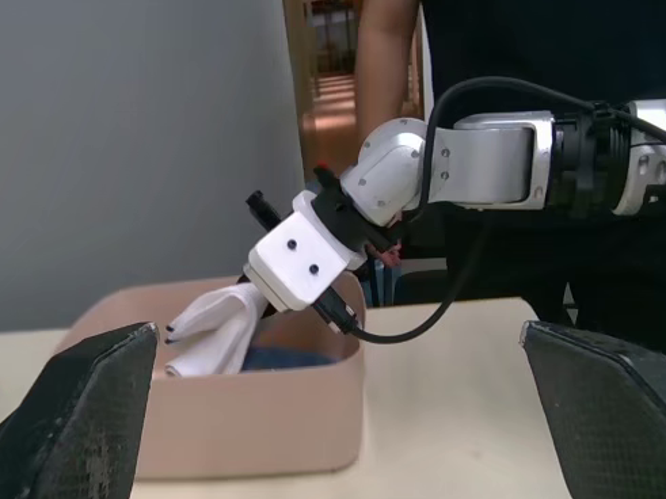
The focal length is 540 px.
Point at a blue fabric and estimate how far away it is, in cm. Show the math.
Pixel: (261, 358)
Edges: (245, 360), (319, 355)
Apparent span = sqrt((319 - 245)^2 + (360 - 355)^2) = 74 px
Physical span: about 6.3 cm
Distance from the camera = focal length * physical span / apparent span = 540 * 6.3 / 74 = 46.0 cm
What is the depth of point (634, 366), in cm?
7.1
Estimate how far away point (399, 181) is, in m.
0.332
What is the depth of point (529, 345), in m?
0.097
